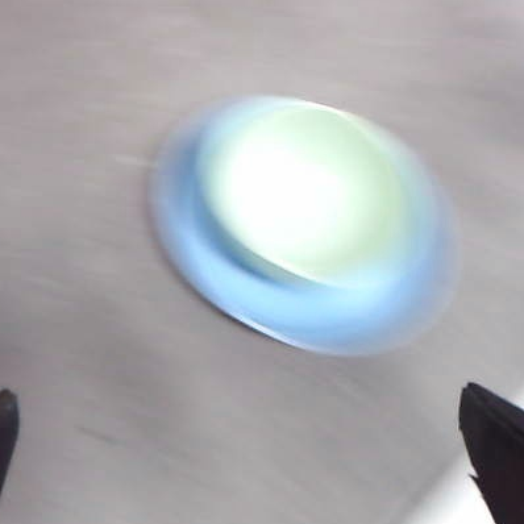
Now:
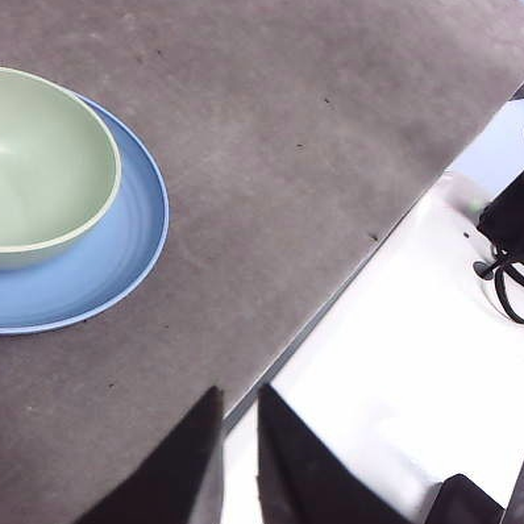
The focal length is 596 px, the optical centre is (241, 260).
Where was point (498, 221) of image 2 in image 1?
out of view
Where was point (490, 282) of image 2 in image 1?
out of view
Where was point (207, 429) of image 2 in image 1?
on the gripper
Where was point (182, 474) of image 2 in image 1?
on the gripper
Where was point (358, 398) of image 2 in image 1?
out of view
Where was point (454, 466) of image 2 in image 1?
out of view
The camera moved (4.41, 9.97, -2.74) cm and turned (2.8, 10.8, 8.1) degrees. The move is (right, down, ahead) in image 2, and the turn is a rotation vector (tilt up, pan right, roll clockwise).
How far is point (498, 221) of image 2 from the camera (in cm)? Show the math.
Match in image 1: out of view, so can't triangulate
Estimated depth ≈ 53.6 cm
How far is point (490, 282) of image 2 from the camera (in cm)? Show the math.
Match in image 1: out of view, so can't triangulate
Estimated depth ≈ 52.4 cm
